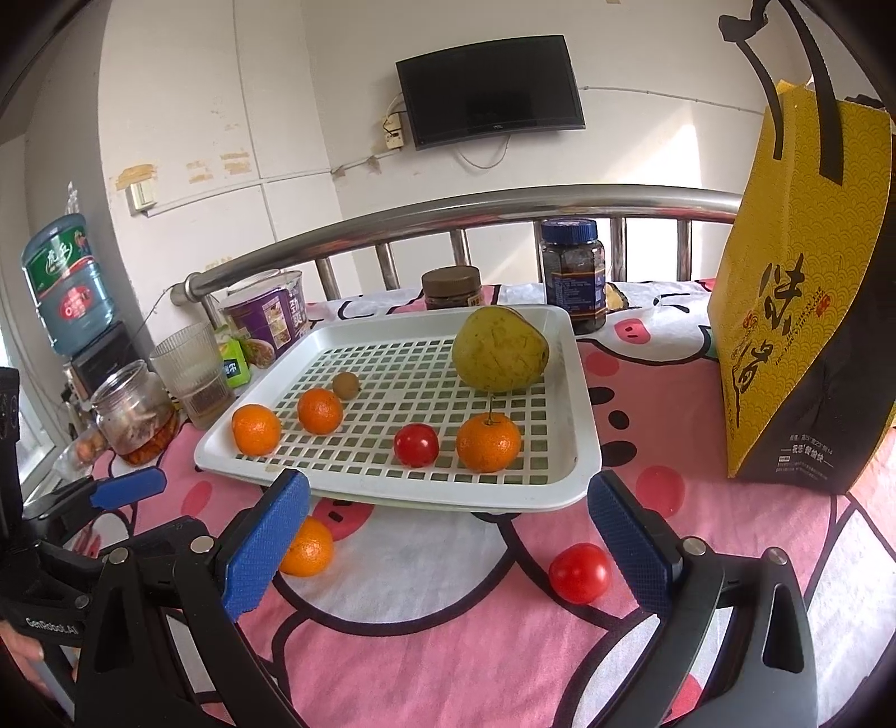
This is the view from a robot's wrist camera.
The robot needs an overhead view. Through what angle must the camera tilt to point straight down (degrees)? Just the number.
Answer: 59
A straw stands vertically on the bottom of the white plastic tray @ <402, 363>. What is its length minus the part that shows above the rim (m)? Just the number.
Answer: 0.029
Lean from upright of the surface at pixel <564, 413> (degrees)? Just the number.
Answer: 25
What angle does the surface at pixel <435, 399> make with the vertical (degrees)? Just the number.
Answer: 88
